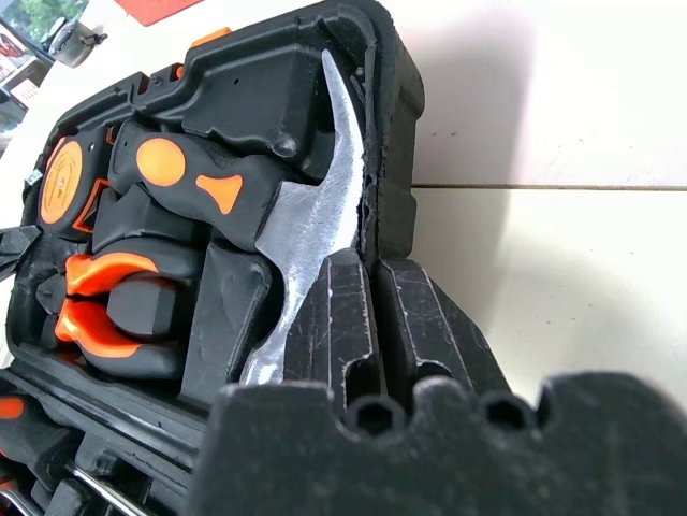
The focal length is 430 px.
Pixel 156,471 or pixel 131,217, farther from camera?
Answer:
pixel 131,217
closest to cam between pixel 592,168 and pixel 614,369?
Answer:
pixel 614,369
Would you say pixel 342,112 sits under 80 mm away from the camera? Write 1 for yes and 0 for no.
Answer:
0
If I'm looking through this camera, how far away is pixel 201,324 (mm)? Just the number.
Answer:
134
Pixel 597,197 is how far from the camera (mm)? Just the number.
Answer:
122
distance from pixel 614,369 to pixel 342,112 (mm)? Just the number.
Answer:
98
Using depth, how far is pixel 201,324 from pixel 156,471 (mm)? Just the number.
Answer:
51
